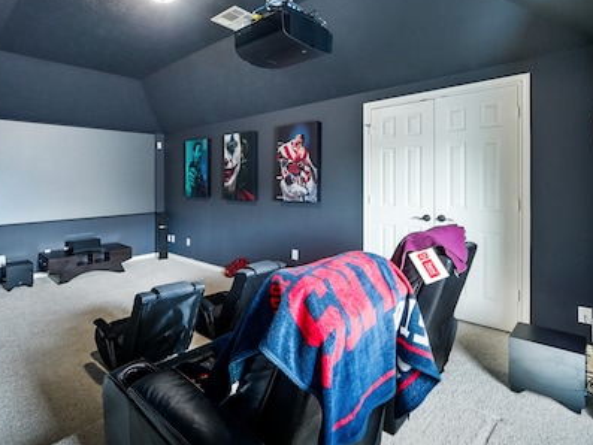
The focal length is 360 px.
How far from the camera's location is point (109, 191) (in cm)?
547

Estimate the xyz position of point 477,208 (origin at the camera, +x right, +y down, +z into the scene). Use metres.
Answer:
(1.58, -0.16, 3.55)

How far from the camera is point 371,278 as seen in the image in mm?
1303

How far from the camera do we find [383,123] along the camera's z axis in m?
3.96

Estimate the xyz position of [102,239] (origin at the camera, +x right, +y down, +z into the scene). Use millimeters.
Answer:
(-3278, 276, 5580)

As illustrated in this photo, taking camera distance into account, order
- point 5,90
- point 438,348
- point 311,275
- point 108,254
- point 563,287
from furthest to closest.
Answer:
point 108,254, point 5,90, point 563,287, point 438,348, point 311,275

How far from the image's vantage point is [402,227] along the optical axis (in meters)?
3.95

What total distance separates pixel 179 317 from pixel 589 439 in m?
2.36

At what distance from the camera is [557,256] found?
329 centimetres

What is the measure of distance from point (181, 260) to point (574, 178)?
5.22 m

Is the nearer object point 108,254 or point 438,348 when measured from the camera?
point 438,348

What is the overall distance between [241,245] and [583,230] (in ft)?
12.4

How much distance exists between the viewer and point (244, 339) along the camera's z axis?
108 centimetres

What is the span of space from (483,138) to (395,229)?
1.18 m

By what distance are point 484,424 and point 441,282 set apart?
3.03ft

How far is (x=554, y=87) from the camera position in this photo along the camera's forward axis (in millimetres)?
3144

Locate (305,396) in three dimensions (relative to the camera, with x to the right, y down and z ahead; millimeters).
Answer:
(10, 480, 1068)

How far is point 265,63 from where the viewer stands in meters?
2.52

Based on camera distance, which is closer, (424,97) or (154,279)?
(424,97)

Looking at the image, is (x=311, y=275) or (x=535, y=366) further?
(x=535, y=366)

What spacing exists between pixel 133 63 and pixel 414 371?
181 inches

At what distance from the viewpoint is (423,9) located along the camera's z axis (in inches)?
116

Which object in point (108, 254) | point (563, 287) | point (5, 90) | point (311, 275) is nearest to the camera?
point (311, 275)
